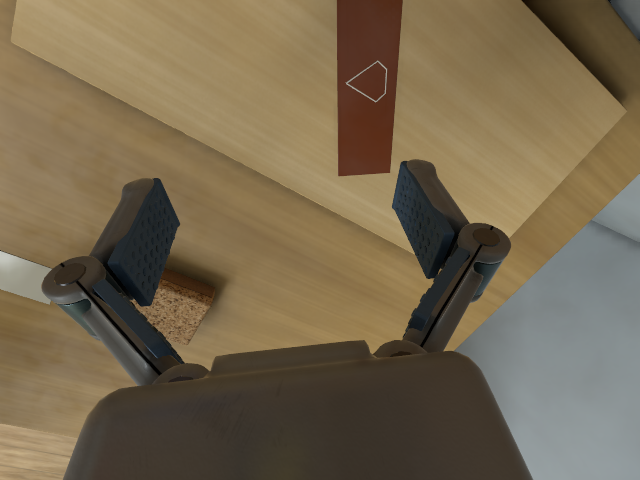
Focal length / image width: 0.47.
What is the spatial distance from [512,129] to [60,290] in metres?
0.310

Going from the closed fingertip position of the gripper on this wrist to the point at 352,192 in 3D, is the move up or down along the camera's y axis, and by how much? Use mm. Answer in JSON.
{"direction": "up", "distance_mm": 21}

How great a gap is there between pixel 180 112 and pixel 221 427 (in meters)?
0.232

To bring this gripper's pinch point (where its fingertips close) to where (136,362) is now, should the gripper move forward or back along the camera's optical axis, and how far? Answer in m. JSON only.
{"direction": "back", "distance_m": 0.057}

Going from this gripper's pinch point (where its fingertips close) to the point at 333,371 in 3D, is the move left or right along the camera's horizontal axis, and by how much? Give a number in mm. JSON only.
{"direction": "right", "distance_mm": 17}

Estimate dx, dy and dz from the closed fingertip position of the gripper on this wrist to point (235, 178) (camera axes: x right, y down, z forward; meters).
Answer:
(-0.060, -0.033, 0.140)

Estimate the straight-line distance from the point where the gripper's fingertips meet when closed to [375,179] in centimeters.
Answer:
15.1

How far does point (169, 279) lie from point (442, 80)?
11.46 inches

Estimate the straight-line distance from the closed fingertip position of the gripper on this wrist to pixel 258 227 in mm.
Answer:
171

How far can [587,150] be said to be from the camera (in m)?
0.278

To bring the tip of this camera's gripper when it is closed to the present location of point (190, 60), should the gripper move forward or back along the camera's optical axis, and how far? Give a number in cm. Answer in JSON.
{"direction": "forward", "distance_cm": 7.8}

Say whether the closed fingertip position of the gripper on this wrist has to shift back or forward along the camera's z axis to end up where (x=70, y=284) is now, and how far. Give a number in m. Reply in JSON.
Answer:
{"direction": "back", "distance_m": 0.049}

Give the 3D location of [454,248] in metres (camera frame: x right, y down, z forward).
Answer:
(0.044, 0.003, 0.102)

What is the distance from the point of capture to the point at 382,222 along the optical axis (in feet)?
0.946

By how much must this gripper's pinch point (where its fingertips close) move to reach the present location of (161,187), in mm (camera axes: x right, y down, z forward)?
(-47, 0, -12)

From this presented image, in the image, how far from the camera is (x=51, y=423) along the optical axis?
393mm

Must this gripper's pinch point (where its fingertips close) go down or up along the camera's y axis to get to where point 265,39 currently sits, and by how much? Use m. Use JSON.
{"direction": "up", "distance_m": 0.116}

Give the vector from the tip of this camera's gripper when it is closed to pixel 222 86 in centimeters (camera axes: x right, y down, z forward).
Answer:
(-5.5, -8.9, 8.8)

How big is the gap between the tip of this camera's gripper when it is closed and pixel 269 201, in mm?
157

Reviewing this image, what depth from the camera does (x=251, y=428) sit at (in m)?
0.049
